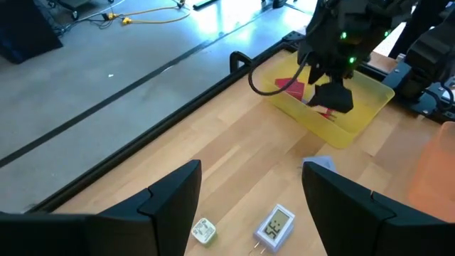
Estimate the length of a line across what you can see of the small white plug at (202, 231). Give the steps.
Physical span ≈ 3.3 cm
Opposite edges: (197, 239), (211, 222)
Apparent span = √((211 − 197)² + (239 − 222)²) = 22 px
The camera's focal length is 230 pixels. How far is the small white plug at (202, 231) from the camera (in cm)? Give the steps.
Depth = focal length × physical span ÷ apparent span = 230 × 3.3 ÷ 22 = 34.5 cm
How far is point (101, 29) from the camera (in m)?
2.502
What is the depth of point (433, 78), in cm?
49.0
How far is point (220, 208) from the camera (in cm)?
43.0
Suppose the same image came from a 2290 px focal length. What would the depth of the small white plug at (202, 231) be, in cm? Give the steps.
Depth = focal length × physical span ÷ apparent span = 2290 × 3.3 ÷ 22 = 343.5 cm
